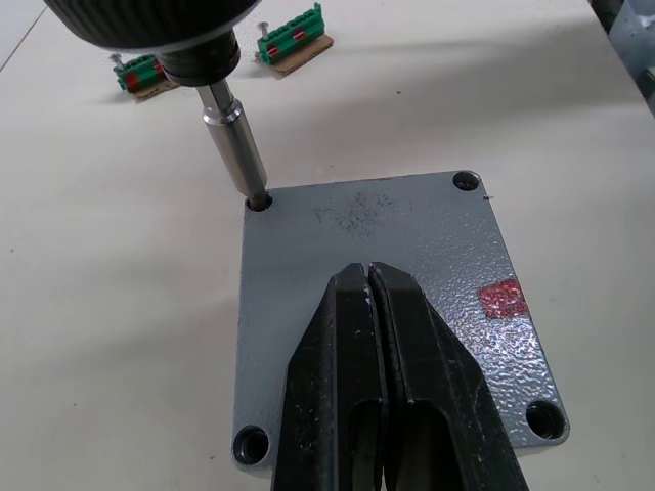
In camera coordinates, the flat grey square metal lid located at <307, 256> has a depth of 10.9 centimeters.
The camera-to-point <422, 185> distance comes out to 12.0 centimeters.
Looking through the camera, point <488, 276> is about 10.3 centimeters away.
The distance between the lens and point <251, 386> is 9.0 centimeters.
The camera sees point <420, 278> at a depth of 10.4 centimeters.
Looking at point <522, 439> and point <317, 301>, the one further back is point <317, 301>.
